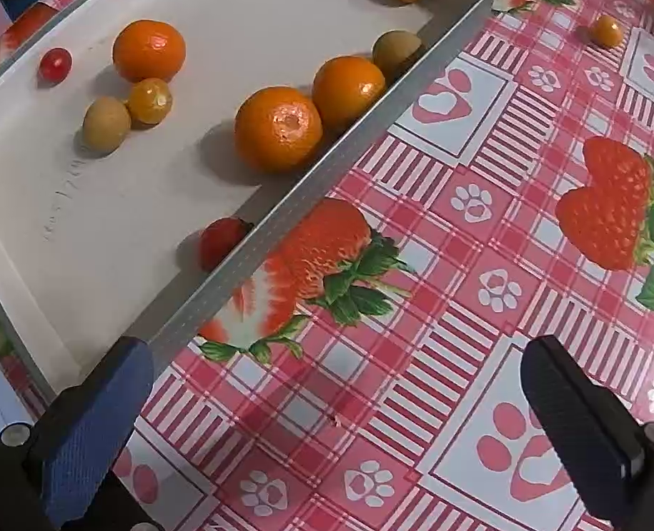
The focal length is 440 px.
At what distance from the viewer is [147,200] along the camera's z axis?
0.644 ft

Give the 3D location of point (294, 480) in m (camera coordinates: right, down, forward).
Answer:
(-0.013, 0.085, 0.158)

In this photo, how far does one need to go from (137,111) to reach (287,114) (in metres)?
0.085

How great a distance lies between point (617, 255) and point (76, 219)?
0.870ft

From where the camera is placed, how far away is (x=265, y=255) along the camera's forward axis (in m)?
0.178

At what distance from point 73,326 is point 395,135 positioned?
0.180 meters

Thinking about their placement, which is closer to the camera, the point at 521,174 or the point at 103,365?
the point at 103,365

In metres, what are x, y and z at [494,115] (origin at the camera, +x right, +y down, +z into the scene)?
(0.085, -0.075, 0.202)

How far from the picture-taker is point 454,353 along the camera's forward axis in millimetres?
170

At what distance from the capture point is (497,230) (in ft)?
0.604

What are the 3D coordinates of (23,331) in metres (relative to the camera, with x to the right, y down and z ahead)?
(-0.133, 0.033, 0.160)

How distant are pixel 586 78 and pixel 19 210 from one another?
33.6 centimetres

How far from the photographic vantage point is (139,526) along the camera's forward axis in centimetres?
8.6

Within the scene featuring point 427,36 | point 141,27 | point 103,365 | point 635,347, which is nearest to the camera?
point 103,365

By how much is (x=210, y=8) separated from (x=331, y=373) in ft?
0.759

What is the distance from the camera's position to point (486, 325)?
17.2 centimetres

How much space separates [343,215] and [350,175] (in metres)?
0.021

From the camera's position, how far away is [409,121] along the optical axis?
8.10 inches

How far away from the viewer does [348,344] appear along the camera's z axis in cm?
17.5

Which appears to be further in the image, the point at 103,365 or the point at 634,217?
the point at 634,217

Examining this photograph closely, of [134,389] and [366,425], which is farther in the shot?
[366,425]

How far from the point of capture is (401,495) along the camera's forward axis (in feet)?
0.504

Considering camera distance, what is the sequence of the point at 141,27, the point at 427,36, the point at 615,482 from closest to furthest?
the point at 615,482
the point at 141,27
the point at 427,36
